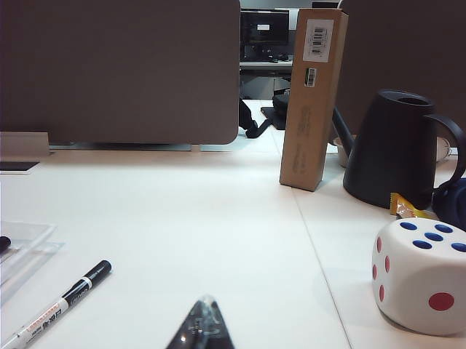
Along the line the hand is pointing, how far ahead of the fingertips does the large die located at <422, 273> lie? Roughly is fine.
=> 0.14 metres forward.
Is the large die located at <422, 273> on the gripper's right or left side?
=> Easy: right.
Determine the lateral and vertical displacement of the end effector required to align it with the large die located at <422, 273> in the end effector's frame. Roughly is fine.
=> You'd move 0.17 metres right and 0.14 metres down.
